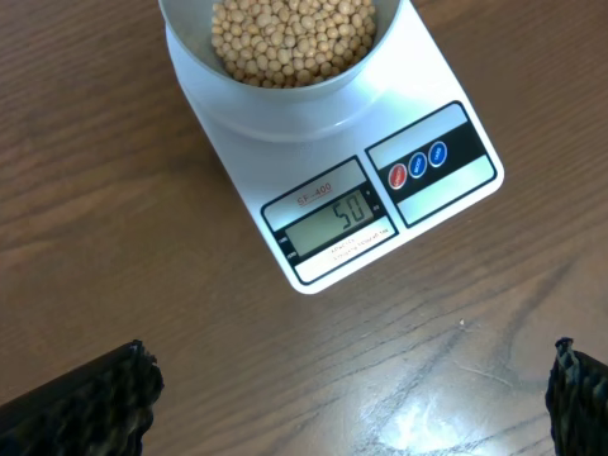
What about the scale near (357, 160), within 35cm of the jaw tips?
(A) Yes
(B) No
(A) Yes
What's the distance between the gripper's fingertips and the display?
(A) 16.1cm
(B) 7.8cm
(A) 16.1cm
